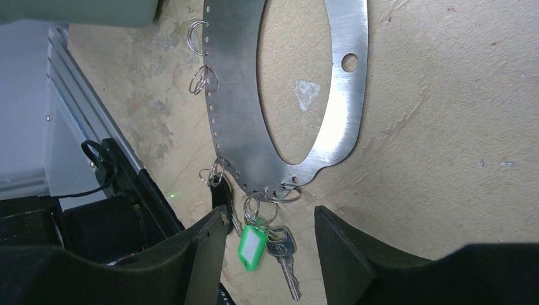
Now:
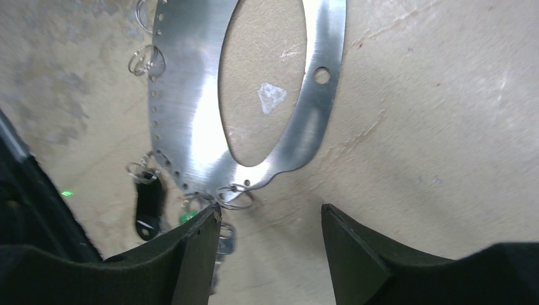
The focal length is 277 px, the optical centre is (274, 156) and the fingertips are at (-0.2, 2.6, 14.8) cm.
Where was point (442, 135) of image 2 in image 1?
[508, 105]
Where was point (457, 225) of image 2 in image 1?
out of view
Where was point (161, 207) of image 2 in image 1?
[232, 205]
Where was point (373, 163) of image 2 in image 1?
[421, 149]
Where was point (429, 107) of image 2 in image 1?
[486, 73]
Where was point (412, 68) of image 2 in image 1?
[456, 30]
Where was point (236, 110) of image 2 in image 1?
[278, 111]
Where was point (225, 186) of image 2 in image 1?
[276, 184]
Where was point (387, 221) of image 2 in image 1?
[446, 214]
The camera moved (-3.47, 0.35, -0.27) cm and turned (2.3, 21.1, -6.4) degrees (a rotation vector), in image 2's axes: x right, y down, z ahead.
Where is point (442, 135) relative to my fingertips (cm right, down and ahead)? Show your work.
Same point in image 1: (508, 105)
Lens distortion: small
Corrected for the turn = (508, 105) rotated by (-2.3, -21.1, 6.4) degrees = (372, 141)
Shift in x = 372 − 442 = -70 px
Pixels from centre = 372 − 274 = 98 px
Depth = (focal length × move right − pixels from centre × move ahead) ÷ shift = (277 × (-3.47) − 98 × (-0.27)) ÷ (-70) = (-961.19 − (-26.46)) ÷ (-70) = -934.73 ÷ (-70) = 13.4 cm
Right of the camera = (x − centre x) × depth ÷ focal length = (442 − 274) × 13.4 ÷ 277 = 8.1 cm
Down from the camera = (y − centre y) × depth ÷ focal length = (135 − 156) × 13.4 ÷ 277 = -1.0 cm
Offset = (right, down, depth) − fingertips = (8.1, -1.0, 13.4) − (-0.2, 2.6, 14.8) = (8.3, -3.6, -1.4) cm
Would closing now pinch that exact spot? no
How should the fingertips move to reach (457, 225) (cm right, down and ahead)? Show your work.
Same point in image 1: out of view, so can't triangulate
Estimated depth ≈ 13.6 cm
Right of the camera ≈ 9.1 cm
Down from the camera ≈ 3.5 cm
Offset = (right, down, depth) − fingertips = (9.1, 3.5, 13.6) − (-0.2, 2.6, 14.8) = (9.3, 0.9, -1.2) cm
Would closing now pinch that exact spot? no
